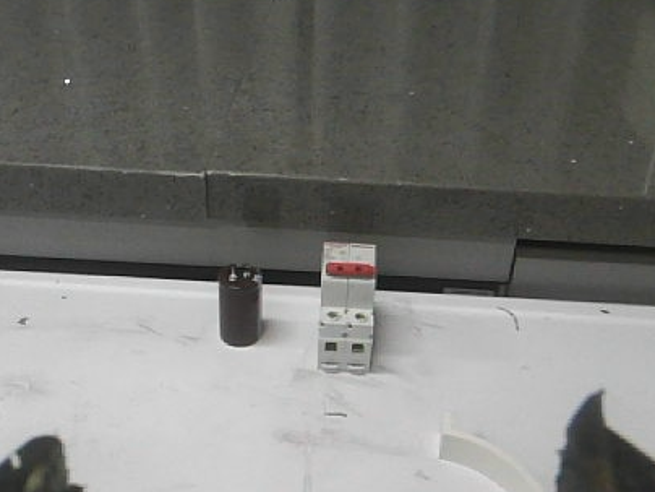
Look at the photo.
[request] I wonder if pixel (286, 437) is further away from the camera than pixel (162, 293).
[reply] no
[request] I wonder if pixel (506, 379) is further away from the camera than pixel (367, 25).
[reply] no
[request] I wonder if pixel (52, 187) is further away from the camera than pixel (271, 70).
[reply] no
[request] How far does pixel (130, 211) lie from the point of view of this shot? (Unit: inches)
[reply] 23
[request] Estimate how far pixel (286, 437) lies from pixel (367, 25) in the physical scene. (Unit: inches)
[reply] 20
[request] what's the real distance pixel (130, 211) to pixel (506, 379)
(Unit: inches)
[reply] 11
